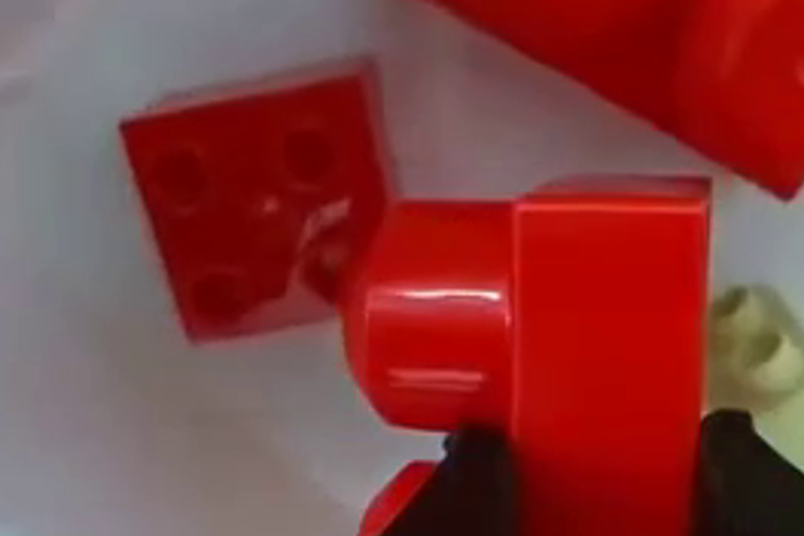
Prompt: After applying np.flipud to the image, which would appear lower, the flat red square or the glossy red plastic block @ (561, 415)?
Response: the flat red square

Prompt: Scanning the photo from the right edge inward, does the glossy red plastic block @ (561, 415) show up later than the flat red square?
Response: no

Prompt: If the flat red square were slid sideways to the farther side edge of the photo, which edge would it reach, left or right?
Response: right

Prompt: Suppose the image is rotated 180 degrees. Which of the flat red square or the glossy red plastic block @ (561, 415) would end up nearer the bottom edge?
Response: the flat red square

